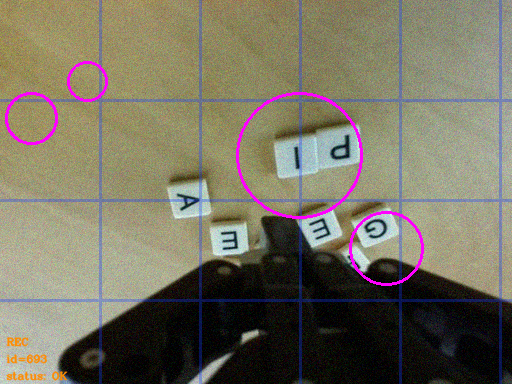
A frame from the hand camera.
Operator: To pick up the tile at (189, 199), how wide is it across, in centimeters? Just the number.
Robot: 1.9
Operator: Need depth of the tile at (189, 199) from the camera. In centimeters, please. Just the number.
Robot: 18.9
